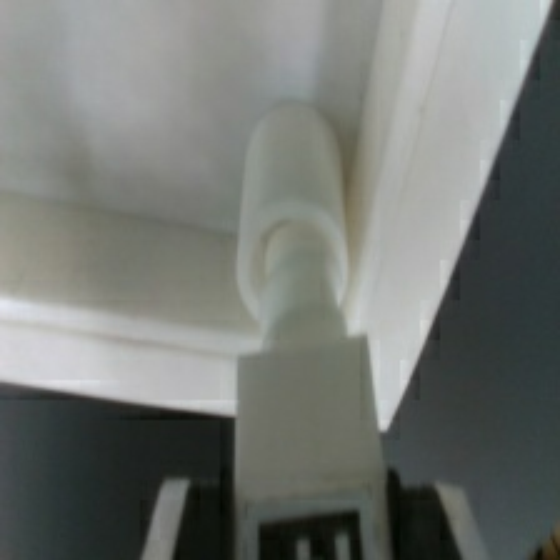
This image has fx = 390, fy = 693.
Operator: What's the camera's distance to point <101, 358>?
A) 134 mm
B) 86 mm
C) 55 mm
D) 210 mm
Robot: A) 134 mm
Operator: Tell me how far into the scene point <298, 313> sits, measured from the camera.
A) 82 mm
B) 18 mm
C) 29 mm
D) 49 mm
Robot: A) 82 mm
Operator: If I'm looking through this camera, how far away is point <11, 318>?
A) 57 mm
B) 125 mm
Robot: B) 125 mm
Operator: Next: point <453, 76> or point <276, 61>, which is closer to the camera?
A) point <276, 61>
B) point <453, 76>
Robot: B) point <453, 76>
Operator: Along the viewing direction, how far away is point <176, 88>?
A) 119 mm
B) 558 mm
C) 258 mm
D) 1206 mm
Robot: A) 119 mm
